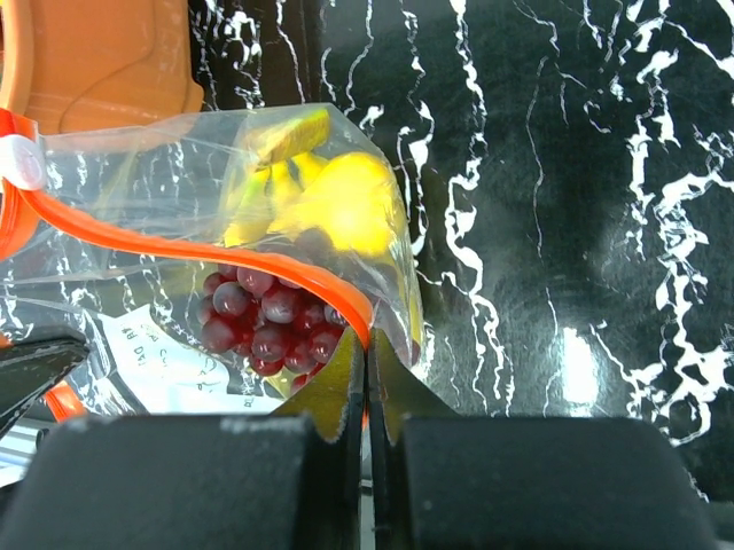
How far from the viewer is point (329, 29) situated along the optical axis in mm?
350

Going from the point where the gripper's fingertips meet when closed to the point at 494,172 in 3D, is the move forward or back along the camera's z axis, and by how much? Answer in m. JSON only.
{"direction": "forward", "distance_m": 0.169}

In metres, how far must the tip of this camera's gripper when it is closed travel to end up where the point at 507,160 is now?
0.217

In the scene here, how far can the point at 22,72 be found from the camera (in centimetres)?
25.6

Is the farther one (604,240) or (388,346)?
(604,240)

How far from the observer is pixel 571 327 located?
0.315 metres

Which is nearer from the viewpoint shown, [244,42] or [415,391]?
[415,391]

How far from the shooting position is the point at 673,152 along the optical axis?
10.78 inches

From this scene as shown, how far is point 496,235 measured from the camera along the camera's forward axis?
12.81 inches

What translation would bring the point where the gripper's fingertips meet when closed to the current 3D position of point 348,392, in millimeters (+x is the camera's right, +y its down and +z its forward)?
(-3, 4, -57)

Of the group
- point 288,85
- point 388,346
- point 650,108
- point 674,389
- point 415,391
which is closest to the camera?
point 415,391

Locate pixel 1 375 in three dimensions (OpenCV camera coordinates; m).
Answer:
(-0.144, 0.037, 0.173)

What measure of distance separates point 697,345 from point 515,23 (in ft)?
0.794

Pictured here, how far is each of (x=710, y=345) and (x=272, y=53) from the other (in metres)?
0.389

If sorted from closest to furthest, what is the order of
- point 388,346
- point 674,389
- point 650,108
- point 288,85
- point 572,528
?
1. point 572,528
2. point 388,346
3. point 650,108
4. point 674,389
5. point 288,85

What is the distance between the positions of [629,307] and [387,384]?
0.263 m

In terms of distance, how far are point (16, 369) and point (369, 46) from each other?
0.993 feet

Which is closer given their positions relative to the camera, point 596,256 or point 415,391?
point 415,391

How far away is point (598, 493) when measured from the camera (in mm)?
31

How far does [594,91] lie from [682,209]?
0.304 ft

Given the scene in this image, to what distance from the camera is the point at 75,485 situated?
0.103 ft

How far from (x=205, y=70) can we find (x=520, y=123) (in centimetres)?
28.2

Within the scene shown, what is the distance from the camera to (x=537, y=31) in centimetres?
29.3

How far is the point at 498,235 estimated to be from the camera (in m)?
0.325

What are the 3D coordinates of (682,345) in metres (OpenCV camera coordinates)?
(0.203, 0.043, 0.289)

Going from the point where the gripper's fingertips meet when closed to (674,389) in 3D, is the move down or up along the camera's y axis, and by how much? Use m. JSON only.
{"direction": "down", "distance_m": 0.053}

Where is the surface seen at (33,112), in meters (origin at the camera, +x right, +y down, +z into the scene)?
(-0.216, -0.107, 0.283)
